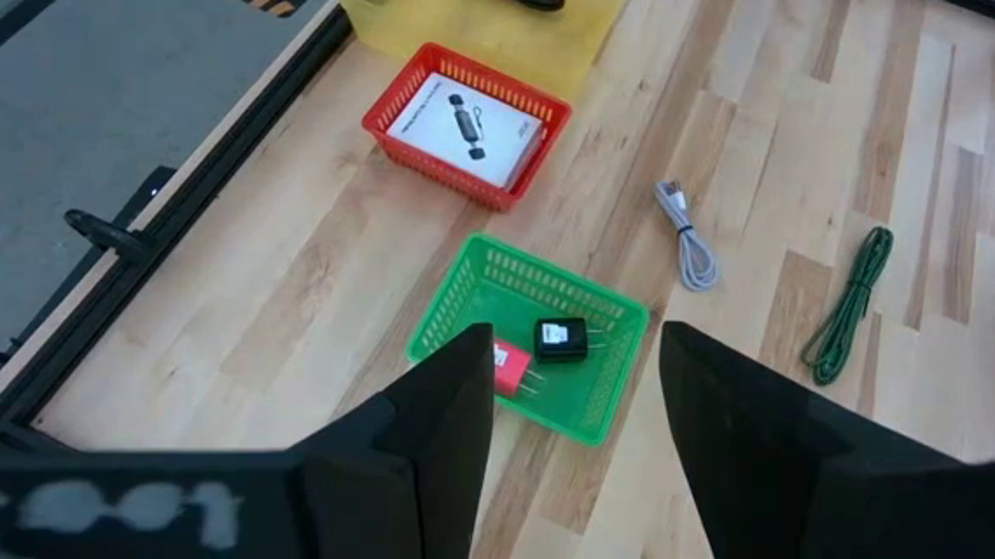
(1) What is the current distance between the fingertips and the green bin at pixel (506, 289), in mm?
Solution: approximately 376 millimetres
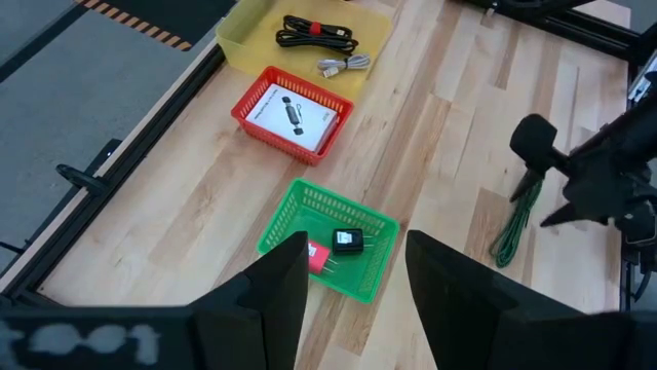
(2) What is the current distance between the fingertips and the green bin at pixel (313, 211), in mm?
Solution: approximately 377 millimetres
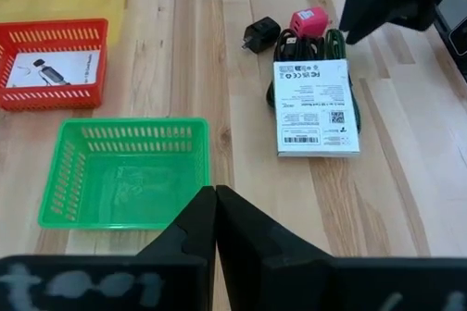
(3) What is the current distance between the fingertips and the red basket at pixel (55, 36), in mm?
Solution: approximately 376 millimetres
